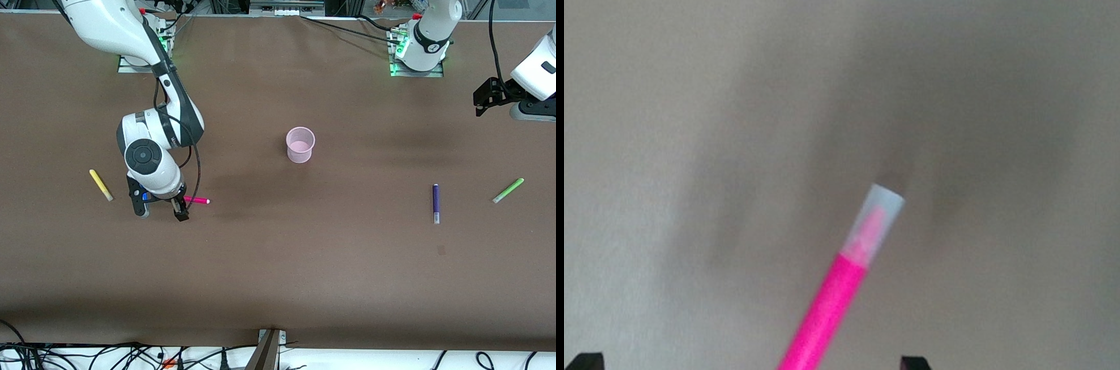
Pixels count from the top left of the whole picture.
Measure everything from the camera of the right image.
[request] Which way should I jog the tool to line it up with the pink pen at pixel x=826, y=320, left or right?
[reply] Right.
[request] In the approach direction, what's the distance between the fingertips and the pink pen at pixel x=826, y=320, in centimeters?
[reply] 6.7 cm.
